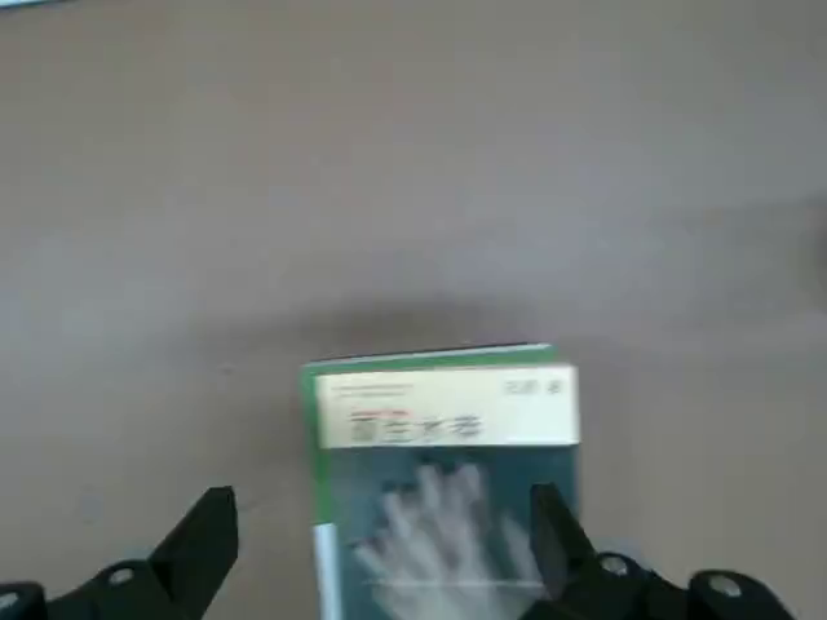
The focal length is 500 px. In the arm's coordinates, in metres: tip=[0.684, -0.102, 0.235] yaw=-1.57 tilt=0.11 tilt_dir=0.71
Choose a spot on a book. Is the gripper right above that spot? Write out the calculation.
Book: pixel (446, 478)
Where the gripper would land: (422, 387)
Offset right in the image ≈ 0.015 m
Offset up in the image ≈ -0.062 m
Image right, in the arm's axes = (cos(yaw), sin(yaw)) = (cos(-1.57), sin(-1.57)) = (0.001, -1.000)
Image up, in the arm's axes = (-sin(yaw), cos(yaw)) = (1.000, 0.001)
Move = offset right × image right + offset up × image up = 0.015 × (0.001, -1.000) + (-0.062) × (1.000, 0.001) = (-0.062, -0.015) m
New position = tip + move = (0.684, -0.102) + (-0.062, -0.015) = (0.622, -0.117) m
Length of the move = √((-0.062)² + (-0.015)²) = 0.064 m
Lined up (within 0.02 m)? 0.064 ≥ 0.02, so no
